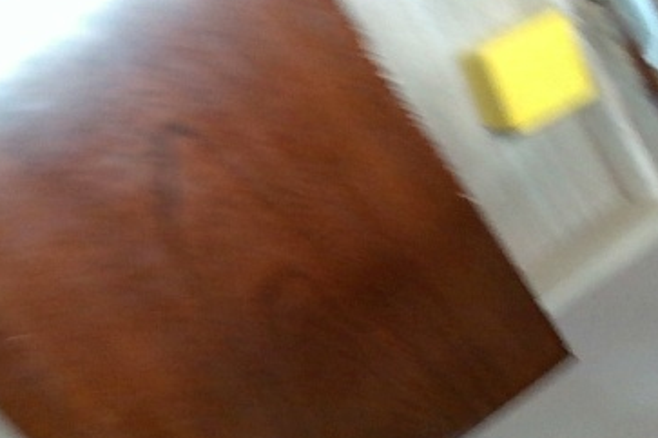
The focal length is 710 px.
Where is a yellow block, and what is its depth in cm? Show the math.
Pixel: (528, 76)
Edges: (507, 31), (552, 120)
Span in pixels = √((552 - 507)² + (120 - 31)²) = 100 px
Actual span ≈ 5.7 cm
Depth = focal length · actual span / span in pixels = 710 · 5.7 / 100 = 40.5 cm
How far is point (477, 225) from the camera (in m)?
0.355
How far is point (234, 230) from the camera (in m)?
0.341
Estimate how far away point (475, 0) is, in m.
0.415
